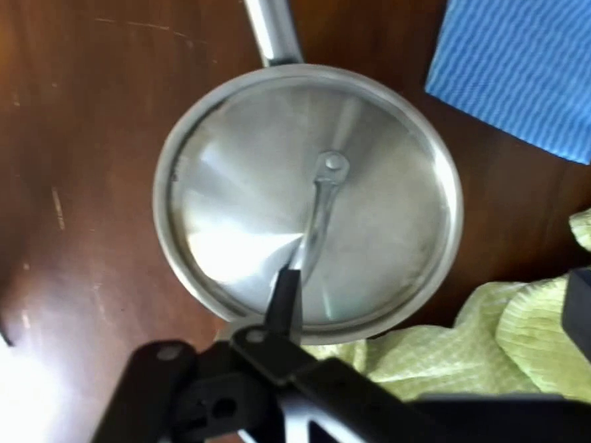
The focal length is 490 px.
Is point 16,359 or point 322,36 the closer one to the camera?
point 322,36

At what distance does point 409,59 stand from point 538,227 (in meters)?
0.177

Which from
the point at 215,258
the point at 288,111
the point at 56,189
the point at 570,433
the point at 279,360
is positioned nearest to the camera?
the point at 570,433

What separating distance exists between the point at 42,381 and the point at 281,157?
1.153 ft

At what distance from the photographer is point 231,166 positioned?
0.295m

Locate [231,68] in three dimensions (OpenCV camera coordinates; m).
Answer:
(-0.044, -0.109, 0.355)

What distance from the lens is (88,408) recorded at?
1.601 ft

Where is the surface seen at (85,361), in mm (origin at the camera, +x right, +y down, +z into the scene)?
(-192, 129, 468)

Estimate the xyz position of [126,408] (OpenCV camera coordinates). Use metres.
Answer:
(-0.031, 0.035, 0.093)

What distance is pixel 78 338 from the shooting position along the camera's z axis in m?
0.460

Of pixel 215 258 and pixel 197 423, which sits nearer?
pixel 197 423

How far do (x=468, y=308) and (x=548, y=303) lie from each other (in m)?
0.063

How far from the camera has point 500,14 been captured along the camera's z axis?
1.076ft

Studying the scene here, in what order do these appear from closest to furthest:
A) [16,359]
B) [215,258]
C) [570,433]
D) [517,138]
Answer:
[570,433] → [215,258] → [517,138] → [16,359]

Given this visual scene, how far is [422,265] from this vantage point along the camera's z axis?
12.38 inches

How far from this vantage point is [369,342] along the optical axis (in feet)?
1.415

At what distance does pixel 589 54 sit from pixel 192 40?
0.919 feet

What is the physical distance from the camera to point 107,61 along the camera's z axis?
0.359 m

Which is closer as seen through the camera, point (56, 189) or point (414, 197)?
point (414, 197)

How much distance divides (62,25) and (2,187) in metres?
0.138

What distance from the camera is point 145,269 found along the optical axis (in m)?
0.428

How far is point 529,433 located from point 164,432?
64 millimetres

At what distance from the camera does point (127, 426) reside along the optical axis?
0.289ft
